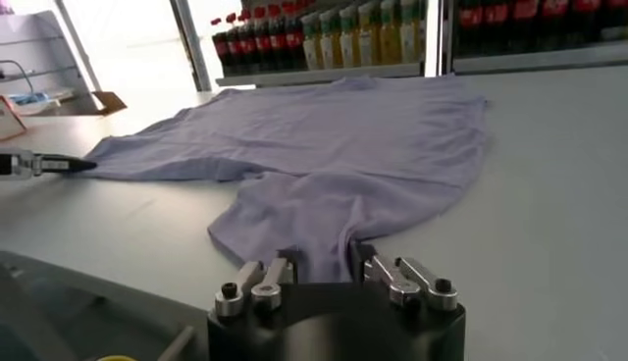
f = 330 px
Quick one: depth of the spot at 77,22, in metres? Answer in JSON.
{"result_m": 2.54}
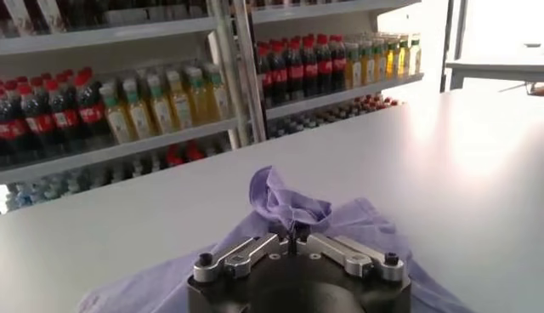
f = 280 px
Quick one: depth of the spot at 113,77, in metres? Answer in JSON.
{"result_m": 1.04}
